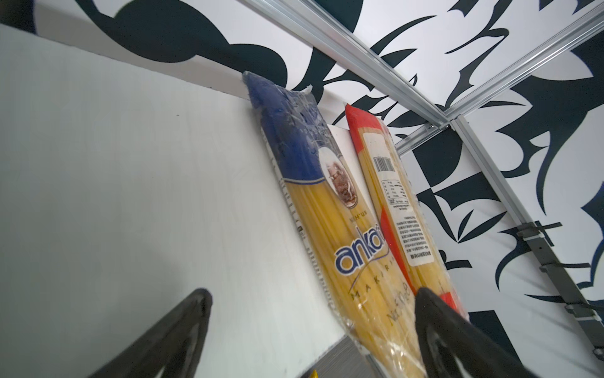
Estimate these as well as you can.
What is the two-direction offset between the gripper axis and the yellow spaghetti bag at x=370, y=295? 42 mm right / 40 mm down
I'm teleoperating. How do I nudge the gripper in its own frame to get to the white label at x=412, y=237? 110 mm right / 61 mm down / 112 mm forward
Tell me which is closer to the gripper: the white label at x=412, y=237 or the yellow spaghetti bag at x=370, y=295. yellow spaghetti bag
